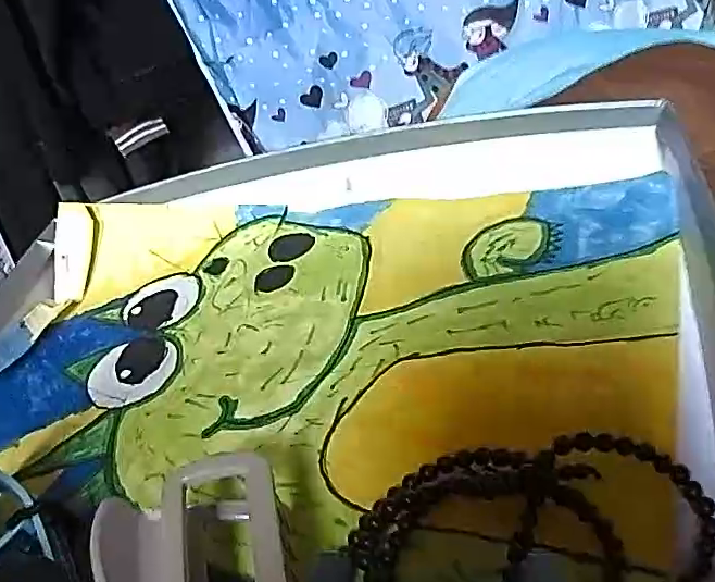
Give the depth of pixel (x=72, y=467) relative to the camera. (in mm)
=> 253
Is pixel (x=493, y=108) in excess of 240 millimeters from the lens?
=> Yes.
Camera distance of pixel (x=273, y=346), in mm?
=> 266
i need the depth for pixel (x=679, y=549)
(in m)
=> 0.147
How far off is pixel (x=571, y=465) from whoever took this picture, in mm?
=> 174
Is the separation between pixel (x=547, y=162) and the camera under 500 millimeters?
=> Yes.
